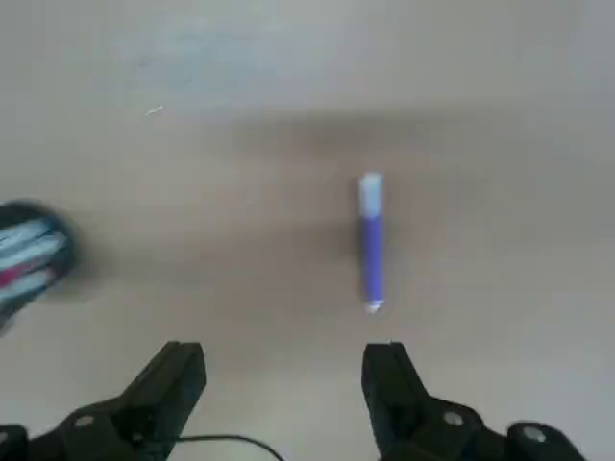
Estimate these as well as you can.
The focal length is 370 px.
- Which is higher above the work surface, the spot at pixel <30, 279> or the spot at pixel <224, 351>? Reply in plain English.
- The one that's higher is the spot at pixel <30, 279>.
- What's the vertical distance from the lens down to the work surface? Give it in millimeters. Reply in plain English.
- The camera is 321 mm above the work surface.
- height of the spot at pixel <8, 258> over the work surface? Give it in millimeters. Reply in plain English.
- The spot at pixel <8, 258> is 54 mm above the work surface.
